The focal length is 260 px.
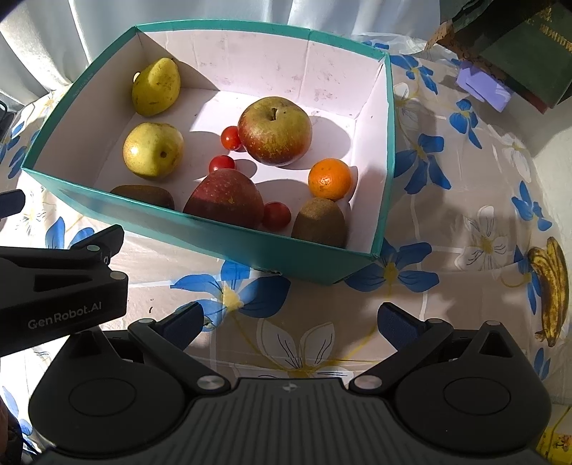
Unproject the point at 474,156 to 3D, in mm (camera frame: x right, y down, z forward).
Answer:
(270, -123, 307)

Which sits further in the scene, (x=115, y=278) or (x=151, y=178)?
(x=151, y=178)

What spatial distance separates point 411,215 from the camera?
0.265 m

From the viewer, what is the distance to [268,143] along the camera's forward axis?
0.720ft

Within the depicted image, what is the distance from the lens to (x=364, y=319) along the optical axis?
232mm

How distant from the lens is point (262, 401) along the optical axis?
50 millimetres

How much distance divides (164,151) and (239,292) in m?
0.145

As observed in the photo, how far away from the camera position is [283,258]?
173 mm

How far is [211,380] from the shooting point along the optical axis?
0.057 meters

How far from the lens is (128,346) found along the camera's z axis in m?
0.074

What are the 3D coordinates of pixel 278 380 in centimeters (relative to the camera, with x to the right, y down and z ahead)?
(-0.3, 3.3, 5.7)

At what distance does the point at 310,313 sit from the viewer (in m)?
0.230

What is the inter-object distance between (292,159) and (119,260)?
0.644 feet

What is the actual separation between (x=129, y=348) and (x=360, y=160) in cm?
24.5

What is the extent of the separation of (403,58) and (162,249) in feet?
1.593

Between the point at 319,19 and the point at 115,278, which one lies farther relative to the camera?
the point at 319,19

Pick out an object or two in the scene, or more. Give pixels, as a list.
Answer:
- browned banana (551, 286)

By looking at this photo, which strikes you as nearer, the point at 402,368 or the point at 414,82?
the point at 402,368
